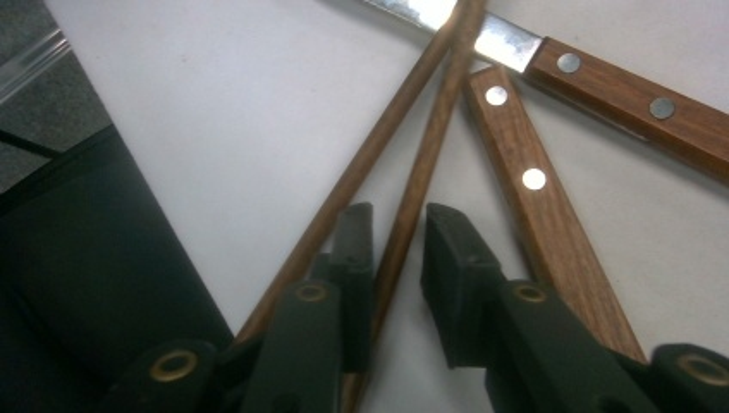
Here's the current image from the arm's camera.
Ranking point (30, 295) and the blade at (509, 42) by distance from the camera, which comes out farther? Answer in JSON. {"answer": "point (30, 295)"}
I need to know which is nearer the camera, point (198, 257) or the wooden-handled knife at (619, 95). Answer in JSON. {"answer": "wooden-handled knife at (619, 95)"}
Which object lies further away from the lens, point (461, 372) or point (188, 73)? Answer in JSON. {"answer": "point (188, 73)"}
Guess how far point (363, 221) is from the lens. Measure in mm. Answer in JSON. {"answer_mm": 87}
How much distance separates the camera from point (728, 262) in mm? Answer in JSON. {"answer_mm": 101}
